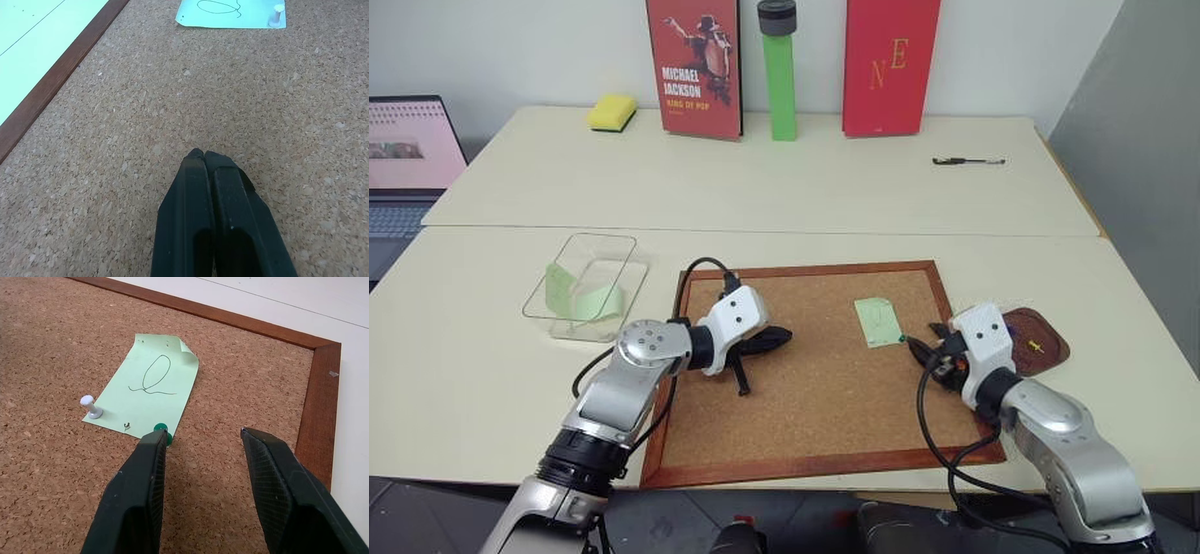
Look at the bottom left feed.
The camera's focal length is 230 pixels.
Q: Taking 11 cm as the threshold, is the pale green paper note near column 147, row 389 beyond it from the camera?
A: yep
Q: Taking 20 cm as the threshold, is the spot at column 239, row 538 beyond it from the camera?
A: nope
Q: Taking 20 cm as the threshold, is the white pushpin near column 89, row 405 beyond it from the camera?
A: nope
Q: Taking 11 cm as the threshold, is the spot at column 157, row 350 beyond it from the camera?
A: yep
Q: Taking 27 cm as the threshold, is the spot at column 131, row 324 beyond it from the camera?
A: nope
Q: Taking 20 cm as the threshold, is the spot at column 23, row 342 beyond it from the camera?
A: nope
